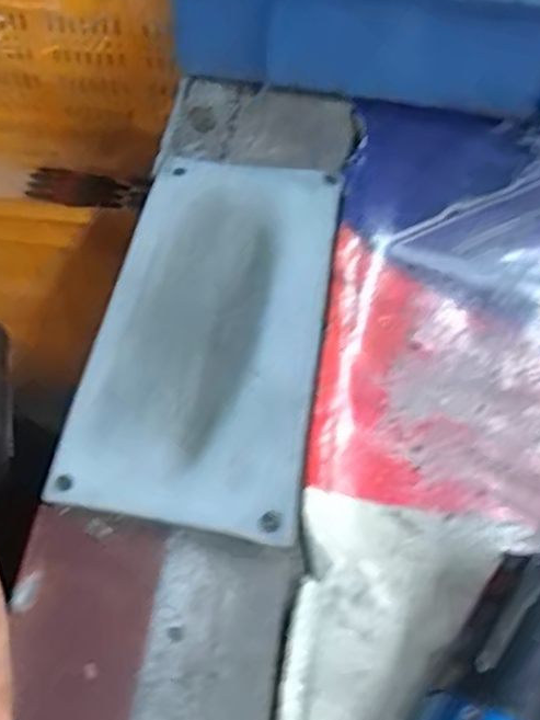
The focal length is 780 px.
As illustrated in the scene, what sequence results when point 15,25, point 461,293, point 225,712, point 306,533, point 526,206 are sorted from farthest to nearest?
1. point 15,25
2. point 526,206
3. point 461,293
4. point 306,533
5. point 225,712

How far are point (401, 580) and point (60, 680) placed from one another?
124 millimetres

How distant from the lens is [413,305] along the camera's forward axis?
36.2 cm

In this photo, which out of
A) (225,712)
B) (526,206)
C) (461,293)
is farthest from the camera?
(526,206)

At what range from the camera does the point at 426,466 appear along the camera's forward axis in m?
0.315

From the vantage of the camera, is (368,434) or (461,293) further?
(461,293)

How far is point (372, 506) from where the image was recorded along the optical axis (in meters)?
0.301

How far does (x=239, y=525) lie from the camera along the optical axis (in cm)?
28.8

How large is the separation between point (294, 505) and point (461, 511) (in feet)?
0.210

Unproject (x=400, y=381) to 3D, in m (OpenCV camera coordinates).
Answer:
(0.055, 0.009, 0.336)

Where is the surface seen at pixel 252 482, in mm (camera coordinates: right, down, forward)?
(-7, 46, 296)

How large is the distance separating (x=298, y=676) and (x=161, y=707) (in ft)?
0.152

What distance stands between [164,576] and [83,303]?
40.0 cm

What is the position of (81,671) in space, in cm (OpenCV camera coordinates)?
(-6.4, 10.5, 26.1)

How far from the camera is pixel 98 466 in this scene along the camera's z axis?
0.296 m

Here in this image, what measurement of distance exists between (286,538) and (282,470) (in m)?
0.026

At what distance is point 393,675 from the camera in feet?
0.890

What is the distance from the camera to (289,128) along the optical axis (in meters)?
0.437

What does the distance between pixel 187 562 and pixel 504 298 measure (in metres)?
0.190

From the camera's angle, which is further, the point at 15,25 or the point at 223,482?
the point at 15,25

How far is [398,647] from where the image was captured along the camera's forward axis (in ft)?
0.908

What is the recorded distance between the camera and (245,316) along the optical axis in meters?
0.345
